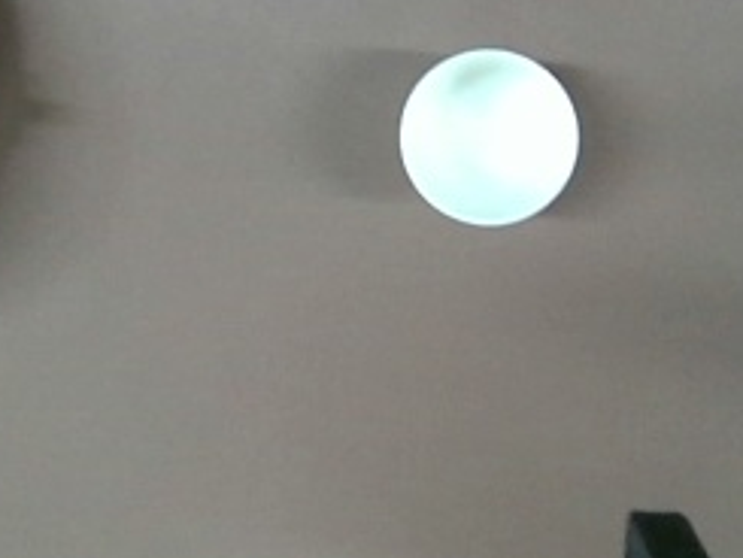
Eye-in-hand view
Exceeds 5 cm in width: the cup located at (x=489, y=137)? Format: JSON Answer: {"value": true}
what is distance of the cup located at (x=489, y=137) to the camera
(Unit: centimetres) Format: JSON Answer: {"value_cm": 51.2}
